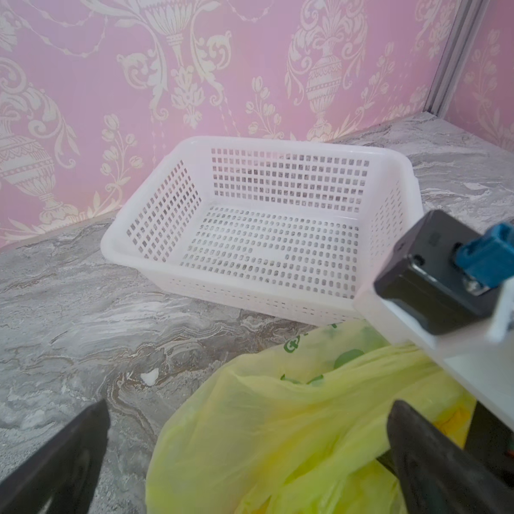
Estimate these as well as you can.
**Question:** how much distance between gripper fingers and the white perforated basket near (260,225)
Answer in a sentence.
**Answer:** The gap between the jaw tips and the white perforated basket near (260,225) is about 39.3 cm.

